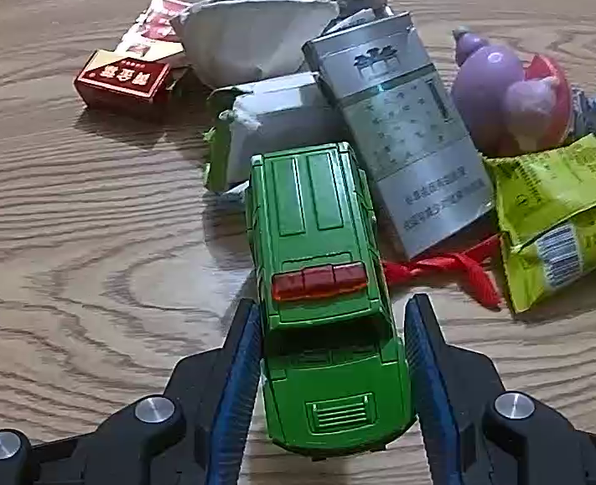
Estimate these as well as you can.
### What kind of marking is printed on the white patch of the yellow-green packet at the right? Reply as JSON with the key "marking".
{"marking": "barcode"}

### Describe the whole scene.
A green toy vehicle sits between the two dark jaws of a gripper, above a surface with a wood-grain look. Behind it is a cluttered group of items, including a silvery box, a small red box, a purple rounded object, a yellow-green packet and something white and crumpled-looking. A piece of red cord or ribbon lies near the packet.

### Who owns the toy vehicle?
The photo can't tell us who owns the toy vehicle.

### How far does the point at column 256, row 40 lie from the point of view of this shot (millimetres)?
234 millimetres

